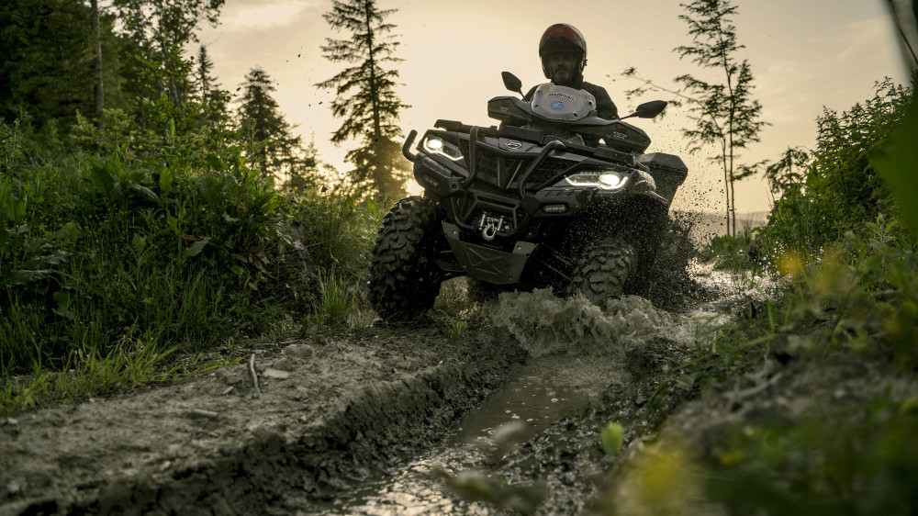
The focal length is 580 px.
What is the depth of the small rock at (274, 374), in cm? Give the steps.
Edge pixels: (263, 371), (289, 376)
Physical size ≈ 12.4 cm
Size in pixels = √((289 - 263)² + (376 - 371)²) = 26 px
Distance = focal length × physical size / size in pixels = 580 × 12.4 / 26 = 276.6 cm
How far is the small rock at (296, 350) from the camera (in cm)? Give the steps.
Edge pixels: (283, 350), (313, 350)
Physical size ≈ 15.8 cm
Size in pixels = 313 - 283 = 30 px
Distance = focal length × physical size / size in pixels = 580 × 15.8 / 30 = 305.5 cm
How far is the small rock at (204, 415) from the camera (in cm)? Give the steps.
Edge pixels: (187, 413), (219, 415)
Physical size ≈ 12.2 cm
Size in pixels = √((219 - 187)² + (415 - 413)²) = 32 px
Distance = focal length × physical size / size in pixels = 580 × 12.2 / 32 = 221.1 cm
